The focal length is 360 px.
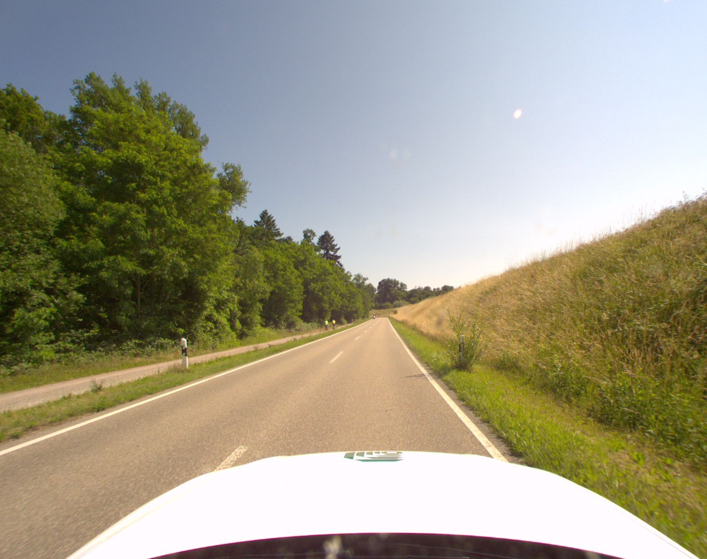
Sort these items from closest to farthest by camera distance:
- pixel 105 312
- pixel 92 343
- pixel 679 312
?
pixel 679 312, pixel 92 343, pixel 105 312

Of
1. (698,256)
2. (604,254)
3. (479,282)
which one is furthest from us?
(479,282)

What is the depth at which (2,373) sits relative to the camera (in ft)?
37.1

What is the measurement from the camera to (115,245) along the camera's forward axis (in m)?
20.2

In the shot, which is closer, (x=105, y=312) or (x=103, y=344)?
(x=103, y=344)

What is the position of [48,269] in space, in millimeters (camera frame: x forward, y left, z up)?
(13730, 11154, 292)

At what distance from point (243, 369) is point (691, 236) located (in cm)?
1278

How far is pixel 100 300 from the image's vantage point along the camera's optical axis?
17542mm

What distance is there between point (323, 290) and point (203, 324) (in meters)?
30.9

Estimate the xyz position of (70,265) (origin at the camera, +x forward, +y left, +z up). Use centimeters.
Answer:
(1572, 1185, 50)

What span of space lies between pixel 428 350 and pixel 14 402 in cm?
1184

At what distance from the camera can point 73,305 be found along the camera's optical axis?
14.2 metres

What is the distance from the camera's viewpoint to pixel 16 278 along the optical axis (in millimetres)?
12360

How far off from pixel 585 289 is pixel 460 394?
5.46 meters

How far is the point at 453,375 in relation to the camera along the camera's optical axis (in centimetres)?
776

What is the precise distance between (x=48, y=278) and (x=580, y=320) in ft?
57.7

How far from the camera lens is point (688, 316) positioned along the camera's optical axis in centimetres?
589

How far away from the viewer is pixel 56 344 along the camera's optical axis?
1381 cm

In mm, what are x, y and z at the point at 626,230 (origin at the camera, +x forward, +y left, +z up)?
(13924, -10805, 1879)

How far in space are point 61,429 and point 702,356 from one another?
30.3 ft

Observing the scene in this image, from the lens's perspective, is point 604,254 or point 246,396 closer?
point 246,396

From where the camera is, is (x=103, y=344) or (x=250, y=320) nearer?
(x=103, y=344)

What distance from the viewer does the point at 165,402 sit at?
21.7ft
